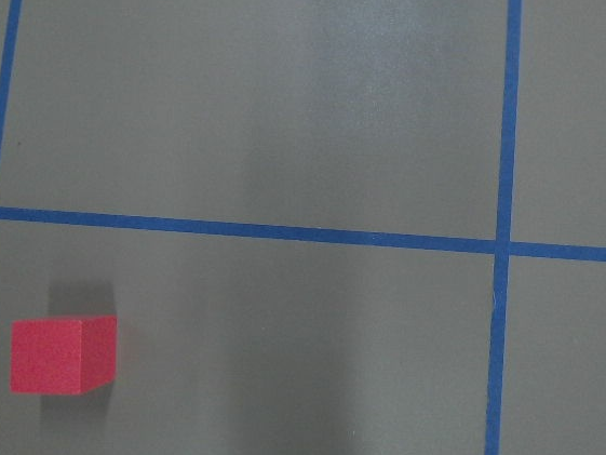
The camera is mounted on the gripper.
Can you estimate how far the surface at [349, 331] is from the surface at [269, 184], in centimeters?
~12.6 cm.

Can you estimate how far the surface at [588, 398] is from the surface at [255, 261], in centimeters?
~25.9 cm.

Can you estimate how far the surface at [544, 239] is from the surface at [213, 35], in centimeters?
~29.8 cm.

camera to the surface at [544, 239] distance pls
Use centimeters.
~35.9 cm.

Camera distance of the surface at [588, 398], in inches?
~13.7 in.

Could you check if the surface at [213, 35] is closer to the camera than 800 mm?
Yes.

